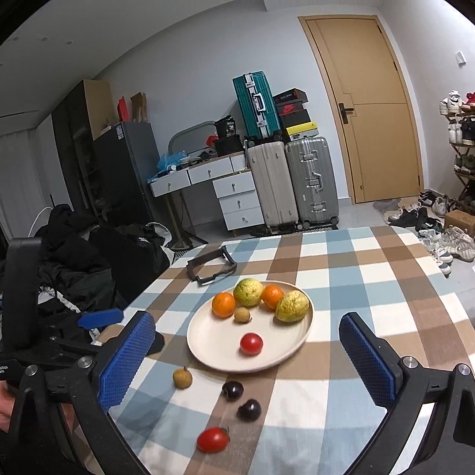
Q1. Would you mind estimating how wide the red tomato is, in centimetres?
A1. 3.3 cm.

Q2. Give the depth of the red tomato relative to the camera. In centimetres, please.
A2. 29.4 cm.

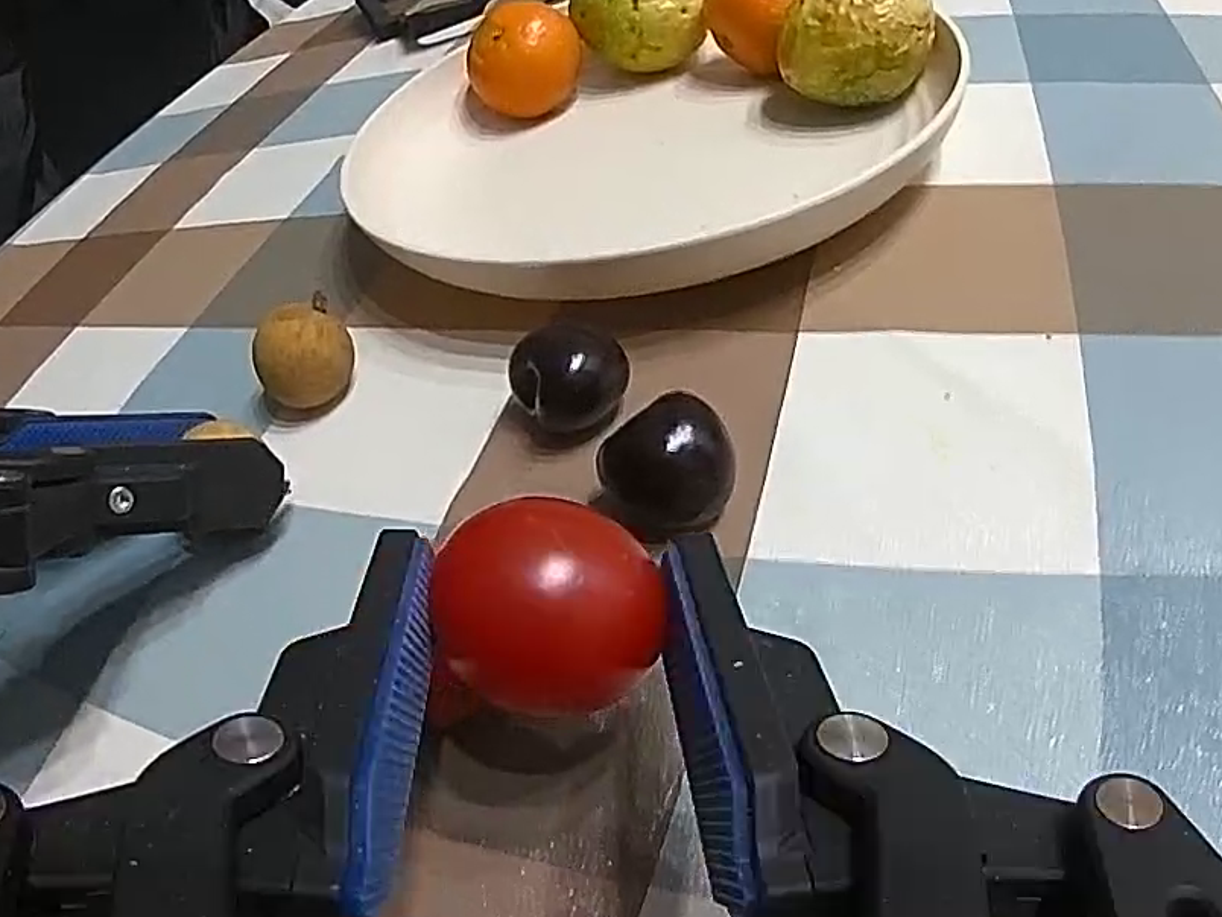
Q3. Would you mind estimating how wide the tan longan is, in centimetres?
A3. 2.8 cm.

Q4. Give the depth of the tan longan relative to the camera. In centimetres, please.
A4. 24.0 cm.

